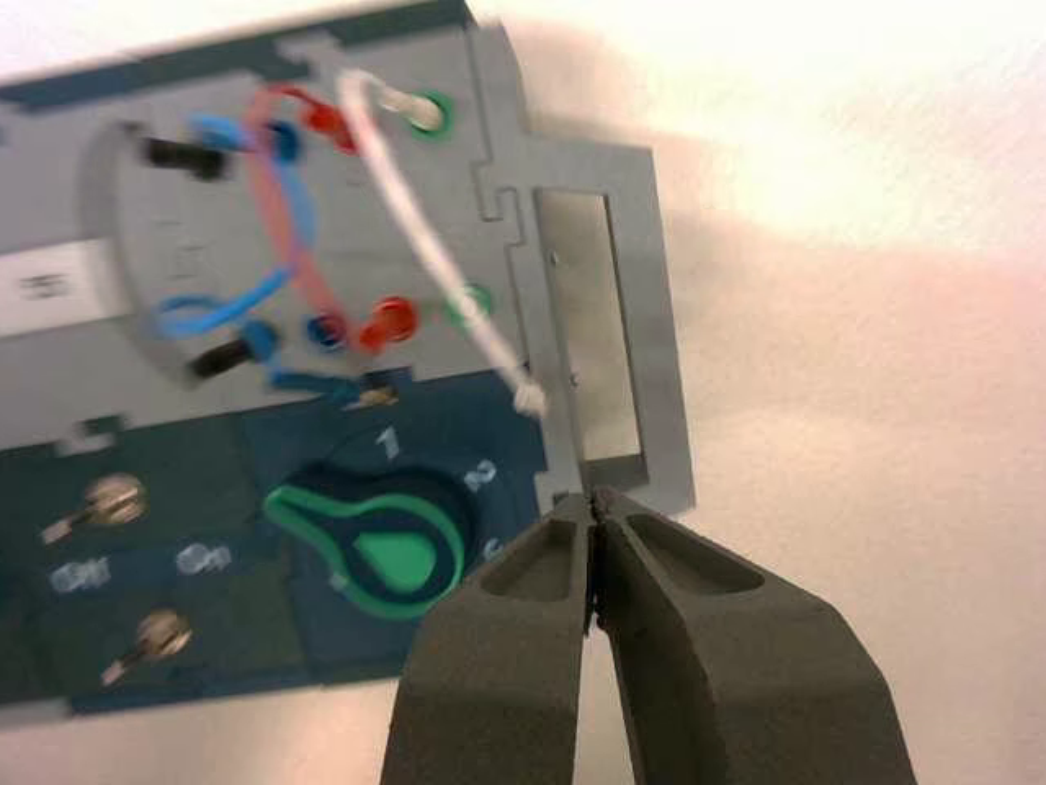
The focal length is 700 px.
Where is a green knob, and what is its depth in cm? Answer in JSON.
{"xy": [378, 548], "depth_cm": 21.8}
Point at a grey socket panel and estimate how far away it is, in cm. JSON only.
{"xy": [190, 354], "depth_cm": 22.4}
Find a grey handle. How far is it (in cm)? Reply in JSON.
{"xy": [600, 319], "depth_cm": 29.2}
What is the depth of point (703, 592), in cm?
9.1
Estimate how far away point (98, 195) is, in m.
0.210
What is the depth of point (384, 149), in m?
0.203
